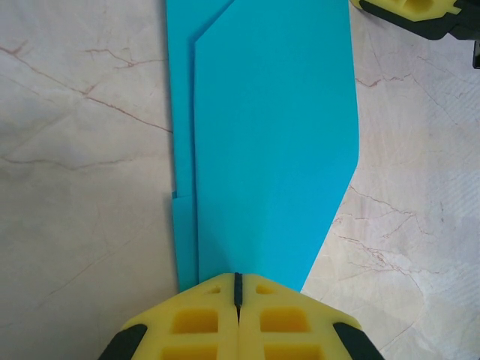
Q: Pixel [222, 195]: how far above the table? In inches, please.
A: 0.0 inches
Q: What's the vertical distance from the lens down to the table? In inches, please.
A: 3.0 inches
